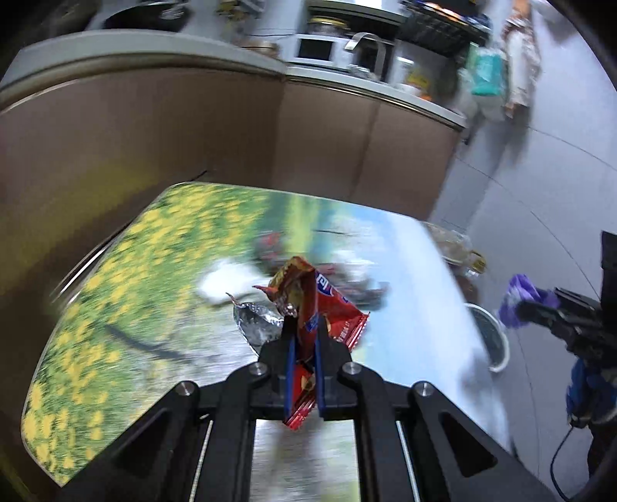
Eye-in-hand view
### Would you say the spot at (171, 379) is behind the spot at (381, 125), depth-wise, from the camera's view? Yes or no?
no

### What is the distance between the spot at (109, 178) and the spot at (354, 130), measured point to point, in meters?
~1.033 m

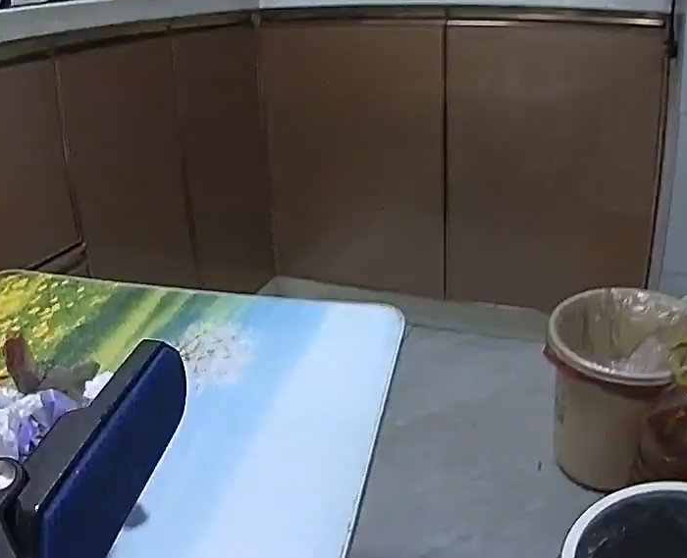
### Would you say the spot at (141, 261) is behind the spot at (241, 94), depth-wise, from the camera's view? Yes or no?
no

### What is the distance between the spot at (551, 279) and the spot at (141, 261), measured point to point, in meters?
~0.850 m

